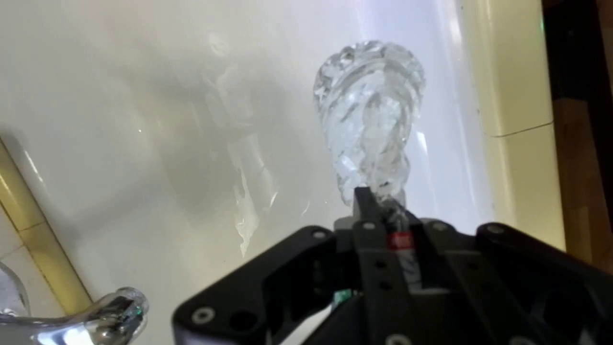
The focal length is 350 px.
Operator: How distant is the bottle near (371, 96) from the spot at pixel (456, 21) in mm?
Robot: around 253 mm
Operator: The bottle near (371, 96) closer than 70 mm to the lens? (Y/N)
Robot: N
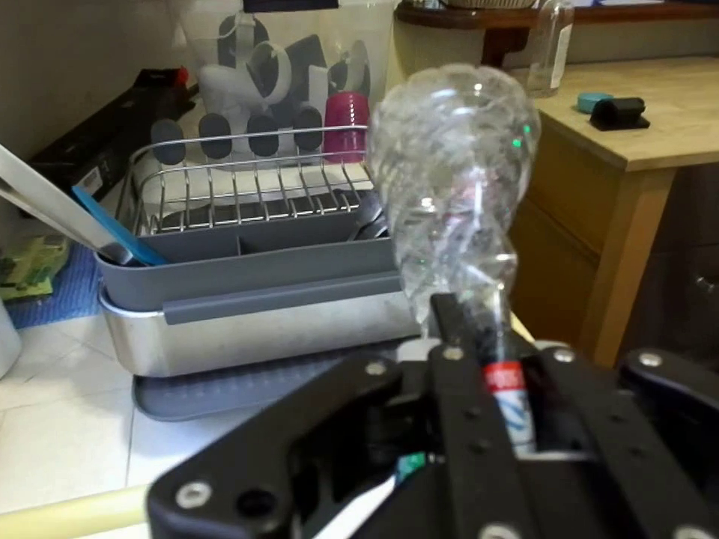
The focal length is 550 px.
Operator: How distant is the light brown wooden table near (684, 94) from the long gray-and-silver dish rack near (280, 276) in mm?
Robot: around 1225 mm
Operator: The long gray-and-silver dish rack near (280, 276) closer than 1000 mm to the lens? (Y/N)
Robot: Y
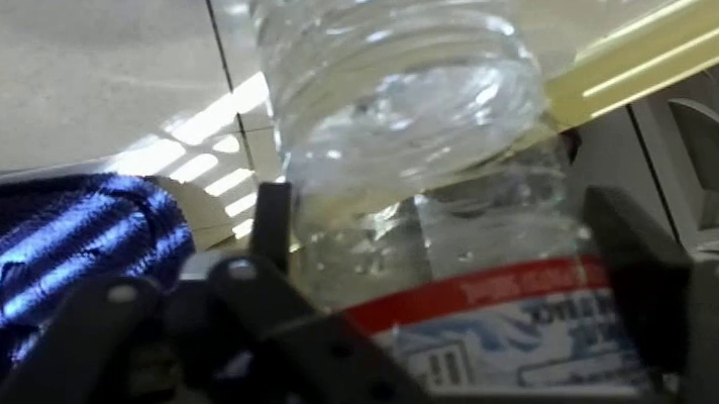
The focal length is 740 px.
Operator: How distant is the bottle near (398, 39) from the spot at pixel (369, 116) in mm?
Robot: around 17 mm
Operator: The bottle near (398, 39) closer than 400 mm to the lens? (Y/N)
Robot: Y
